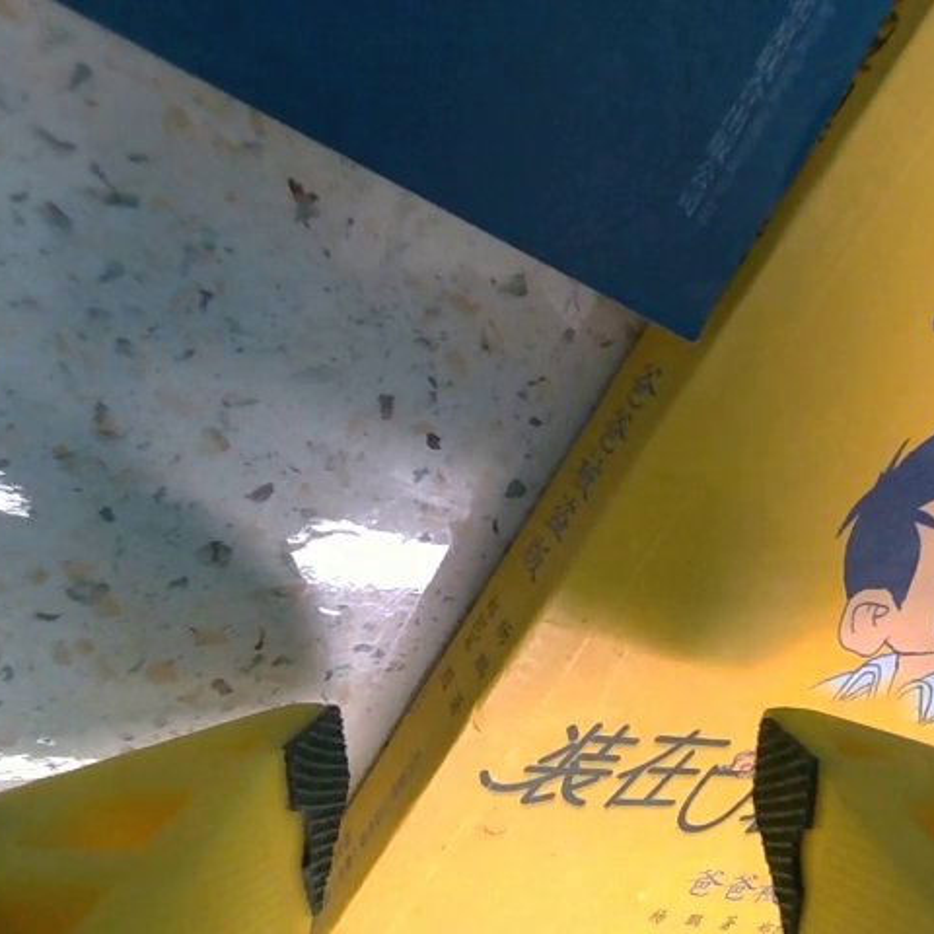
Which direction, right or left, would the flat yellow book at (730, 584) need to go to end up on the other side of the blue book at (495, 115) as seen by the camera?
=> Left.
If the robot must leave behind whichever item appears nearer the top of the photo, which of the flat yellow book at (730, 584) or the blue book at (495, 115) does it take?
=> The flat yellow book.
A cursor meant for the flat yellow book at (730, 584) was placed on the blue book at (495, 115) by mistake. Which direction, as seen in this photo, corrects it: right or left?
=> Right.
